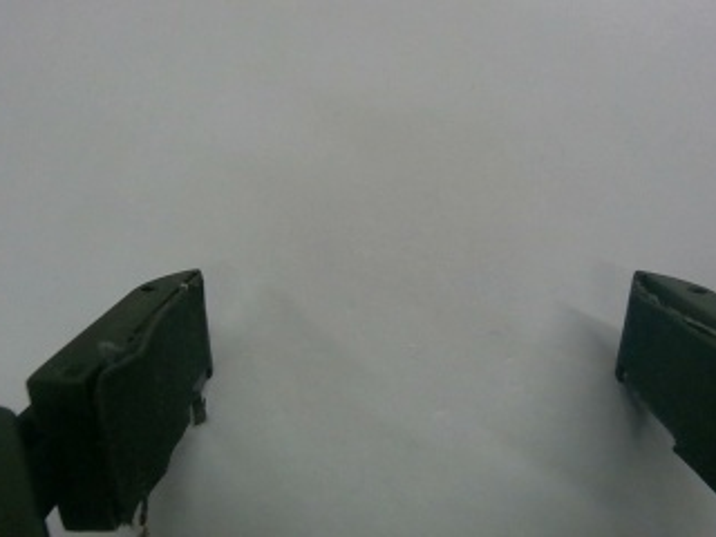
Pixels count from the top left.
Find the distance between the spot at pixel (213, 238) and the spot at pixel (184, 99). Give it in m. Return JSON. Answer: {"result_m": 0.049}
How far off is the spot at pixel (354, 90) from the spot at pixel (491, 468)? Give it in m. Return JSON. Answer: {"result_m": 0.107}
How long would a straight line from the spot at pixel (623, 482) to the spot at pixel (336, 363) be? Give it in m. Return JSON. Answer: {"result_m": 0.062}
